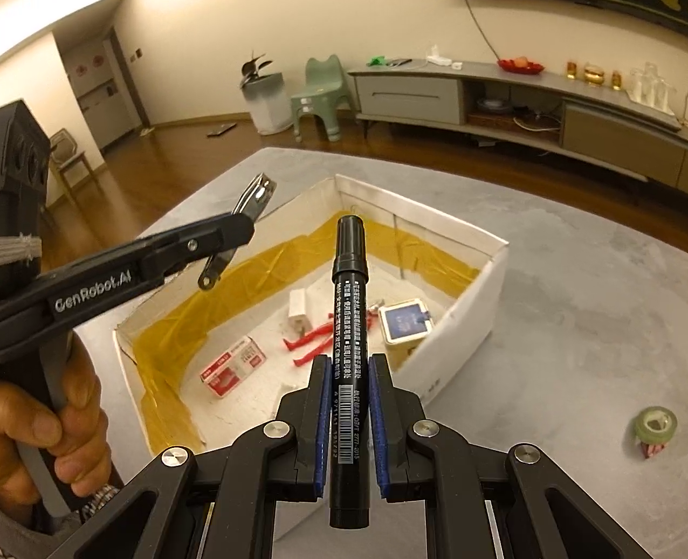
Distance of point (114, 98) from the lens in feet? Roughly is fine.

12 feet

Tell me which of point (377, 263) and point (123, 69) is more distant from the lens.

point (123, 69)

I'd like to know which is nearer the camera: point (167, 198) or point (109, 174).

point (167, 198)

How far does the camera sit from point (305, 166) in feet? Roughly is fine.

2 feet

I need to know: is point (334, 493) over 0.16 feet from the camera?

yes

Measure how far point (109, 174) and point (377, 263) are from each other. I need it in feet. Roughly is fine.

14 feet

